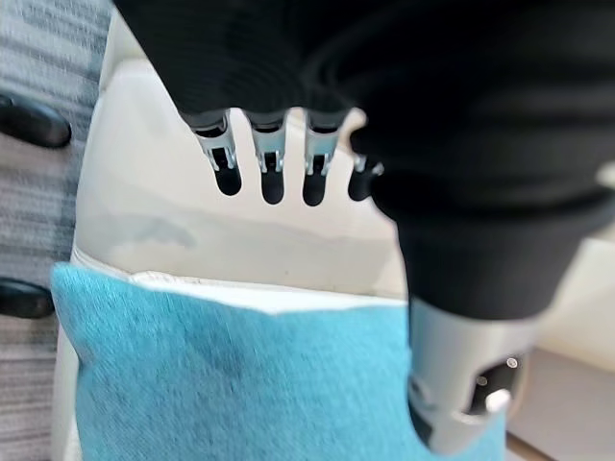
Query: Range to point <127, 134>? Report lengths in cm.
Result: 27.7 cm
Query: Could you tell me how far apart point <125, 361> and point <171, 350> really are? Report lengths in cm.
Result: 2.0 cm
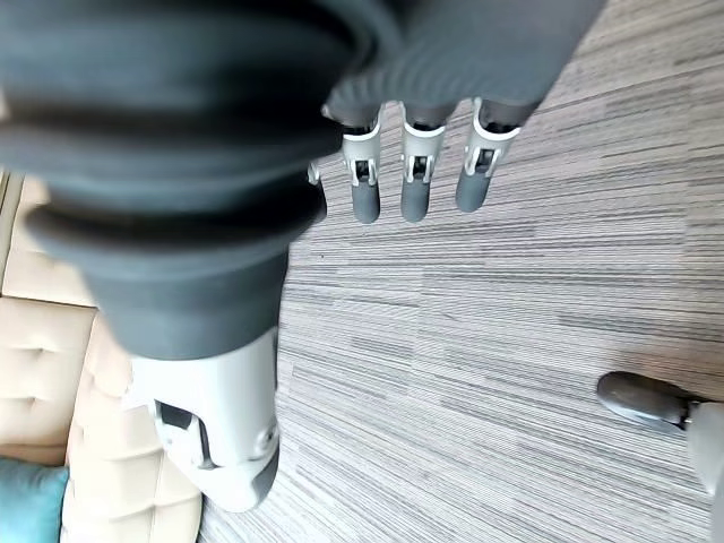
Query: Range to point <536, 407>? Report lengths in cm.
Result: 64.9 cm
Query: Could you tell me how far apart point <536, 407> and point <529, 252> really are? Report lengths in cm.
Result: 28.9 cm
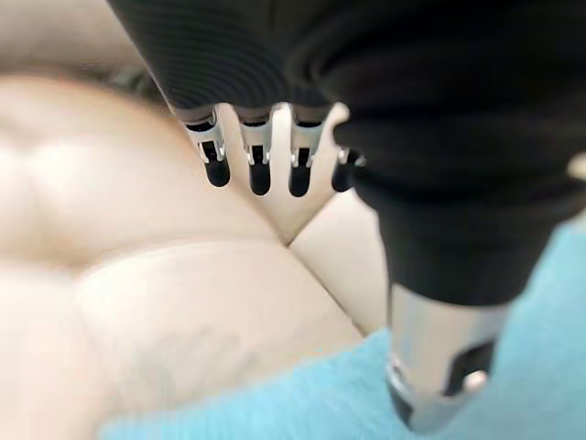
Query: Range to point <454, 390>? Report lengths in cm.
Result: 9.1 cm
Query: Could you tell me how far apart point <501, 366> and point <554, 402> really are? Report lengths in cm.
Result: 3.1 cm
